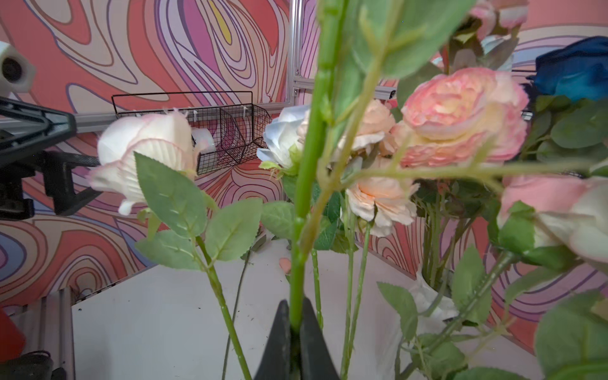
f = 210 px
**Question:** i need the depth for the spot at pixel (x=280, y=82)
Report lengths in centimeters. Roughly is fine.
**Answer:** Somewhere near 76 cm.

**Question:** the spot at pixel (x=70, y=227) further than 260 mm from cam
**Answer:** yes

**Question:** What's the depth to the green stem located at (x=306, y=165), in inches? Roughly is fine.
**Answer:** It's 2 in away.

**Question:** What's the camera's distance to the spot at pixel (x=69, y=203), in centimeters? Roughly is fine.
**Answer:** Maybe 23 cm.

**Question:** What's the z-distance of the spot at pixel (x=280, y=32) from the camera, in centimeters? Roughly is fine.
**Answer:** About 69 cm.

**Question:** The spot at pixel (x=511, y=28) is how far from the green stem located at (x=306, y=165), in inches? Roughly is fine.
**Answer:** Just about 7 in.

